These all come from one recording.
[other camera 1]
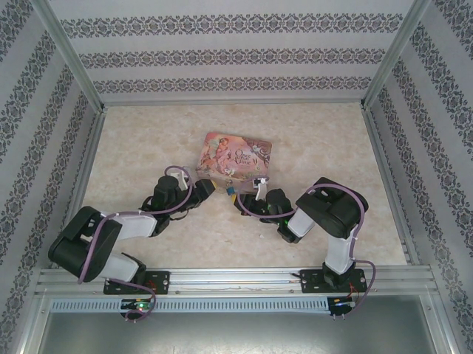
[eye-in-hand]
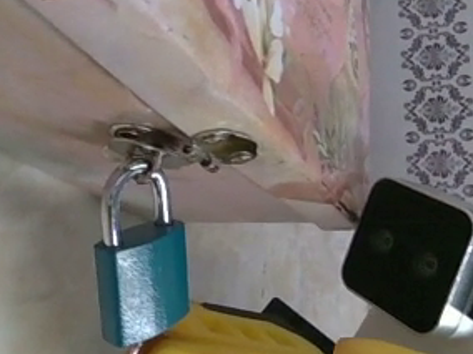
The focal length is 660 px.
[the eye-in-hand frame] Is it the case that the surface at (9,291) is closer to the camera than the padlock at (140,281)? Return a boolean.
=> false
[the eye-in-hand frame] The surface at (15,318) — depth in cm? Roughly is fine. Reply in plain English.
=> The surface at (15,318) sits 19 centimetres from the camera.
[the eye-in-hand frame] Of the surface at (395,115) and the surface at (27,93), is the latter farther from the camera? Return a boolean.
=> false
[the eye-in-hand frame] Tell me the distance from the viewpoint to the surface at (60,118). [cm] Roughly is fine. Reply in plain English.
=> The distance from the camera to the surface at (60,118) is 15 centimetres.
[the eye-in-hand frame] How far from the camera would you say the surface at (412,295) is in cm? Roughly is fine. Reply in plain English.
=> The z-distance from the camera to the surface at (412,295) is 22 centimetres.
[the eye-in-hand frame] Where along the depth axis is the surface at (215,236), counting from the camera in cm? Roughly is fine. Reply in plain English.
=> From where the picture was taken, the surface at (215,236) is about 33 centimetres away.
